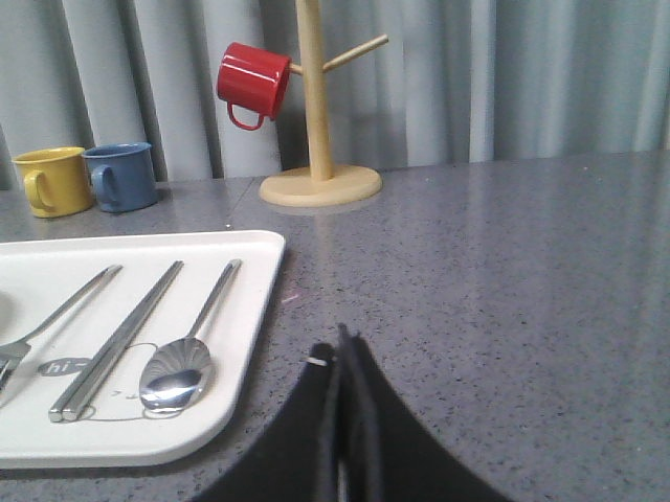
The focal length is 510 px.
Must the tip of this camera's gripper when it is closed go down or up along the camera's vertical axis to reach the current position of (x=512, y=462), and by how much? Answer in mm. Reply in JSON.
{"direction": "down", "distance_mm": 62}

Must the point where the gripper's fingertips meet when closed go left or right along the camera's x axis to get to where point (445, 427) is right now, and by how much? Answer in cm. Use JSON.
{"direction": "right", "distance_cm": 4.9}

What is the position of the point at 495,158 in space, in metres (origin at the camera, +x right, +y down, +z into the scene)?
(0.227, -0.111, 0.716)

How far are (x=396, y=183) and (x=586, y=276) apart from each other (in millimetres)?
304

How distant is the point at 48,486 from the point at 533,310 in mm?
278

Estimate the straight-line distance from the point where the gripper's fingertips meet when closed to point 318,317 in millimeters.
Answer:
225

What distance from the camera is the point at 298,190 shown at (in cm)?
59.5

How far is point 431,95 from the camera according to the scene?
2.207 feet

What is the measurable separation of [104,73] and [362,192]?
37.4cm

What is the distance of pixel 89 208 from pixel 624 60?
27.08 inches

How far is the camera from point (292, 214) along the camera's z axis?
551 millimetres

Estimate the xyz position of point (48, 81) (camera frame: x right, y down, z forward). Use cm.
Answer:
(-37.0, -20.7, 68.1)

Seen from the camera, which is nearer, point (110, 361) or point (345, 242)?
point (110, 361)

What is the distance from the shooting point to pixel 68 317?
1.185 ft

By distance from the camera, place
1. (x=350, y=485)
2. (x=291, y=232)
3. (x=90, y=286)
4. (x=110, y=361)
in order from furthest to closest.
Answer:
1. (x=291, y=232)
2. (x=90, y=286)
3. (x=110, y=361)
4. (x=350, y=485)

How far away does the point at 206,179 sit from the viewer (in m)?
0.723

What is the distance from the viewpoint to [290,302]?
36.2 centimetres

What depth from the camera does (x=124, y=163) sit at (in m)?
0.576

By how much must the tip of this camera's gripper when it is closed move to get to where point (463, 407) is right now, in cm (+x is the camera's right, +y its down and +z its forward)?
(6.1, 4.9, 13.4)

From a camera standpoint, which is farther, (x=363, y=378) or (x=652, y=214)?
(x=652, y=214)

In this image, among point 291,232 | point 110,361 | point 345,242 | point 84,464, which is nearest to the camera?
point 84,464

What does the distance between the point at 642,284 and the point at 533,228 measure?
0.123 meters

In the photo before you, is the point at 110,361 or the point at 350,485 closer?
the point at 350,485

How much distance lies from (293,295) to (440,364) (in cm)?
12.7

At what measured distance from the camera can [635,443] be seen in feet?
0.727

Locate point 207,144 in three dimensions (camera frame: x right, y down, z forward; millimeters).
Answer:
(-173, -131, 721)

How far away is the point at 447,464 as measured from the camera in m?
0.068
